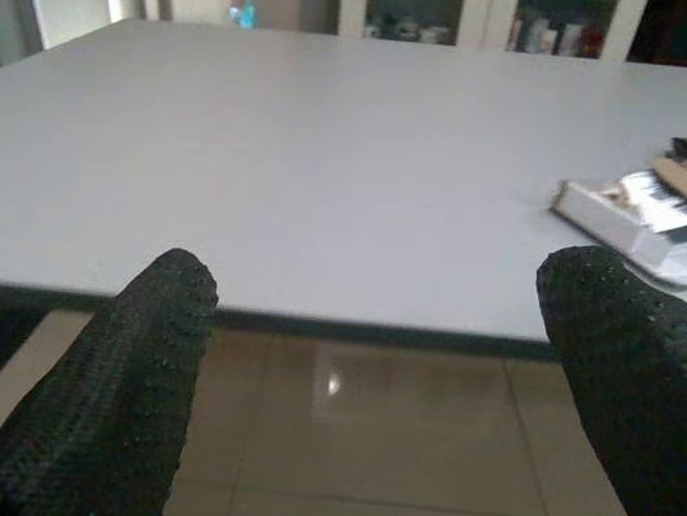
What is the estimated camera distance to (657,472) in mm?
68

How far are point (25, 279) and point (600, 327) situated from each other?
0.278 meters

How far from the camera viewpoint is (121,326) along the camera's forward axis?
7.2 cm

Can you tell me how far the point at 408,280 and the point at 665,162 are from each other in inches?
9.41

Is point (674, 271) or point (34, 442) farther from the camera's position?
point (674, 271)

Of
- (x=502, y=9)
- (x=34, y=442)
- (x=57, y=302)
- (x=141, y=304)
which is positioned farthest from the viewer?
(x=502, y=9)

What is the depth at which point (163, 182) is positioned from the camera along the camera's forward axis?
36.6 cm

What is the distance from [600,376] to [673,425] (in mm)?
16

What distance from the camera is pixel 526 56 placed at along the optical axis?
2.643 feet

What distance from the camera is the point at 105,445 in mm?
61

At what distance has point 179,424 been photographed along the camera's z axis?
0.264 ft

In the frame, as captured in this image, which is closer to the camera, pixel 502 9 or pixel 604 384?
pixel 604 384

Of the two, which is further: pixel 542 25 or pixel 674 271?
pixel 542 25

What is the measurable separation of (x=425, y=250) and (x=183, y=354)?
25.1 cm

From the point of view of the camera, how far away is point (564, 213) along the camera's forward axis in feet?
1.213

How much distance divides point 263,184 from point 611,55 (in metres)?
1.205

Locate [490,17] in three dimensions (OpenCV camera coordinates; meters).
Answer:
(0.341, -0.558, 1.211)

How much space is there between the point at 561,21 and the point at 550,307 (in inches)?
53.55

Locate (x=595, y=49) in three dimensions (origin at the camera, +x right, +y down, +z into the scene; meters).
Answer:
(0.610, -0.504, 1.269)

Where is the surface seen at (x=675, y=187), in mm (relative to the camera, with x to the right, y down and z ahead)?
(233, -50, 371)

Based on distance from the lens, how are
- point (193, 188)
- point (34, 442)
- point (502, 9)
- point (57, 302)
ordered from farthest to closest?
point (502, 9) → point (193, 188) → point (57, 302) → point (34, 442)

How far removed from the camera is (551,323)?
9.9cm

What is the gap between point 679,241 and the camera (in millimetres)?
348
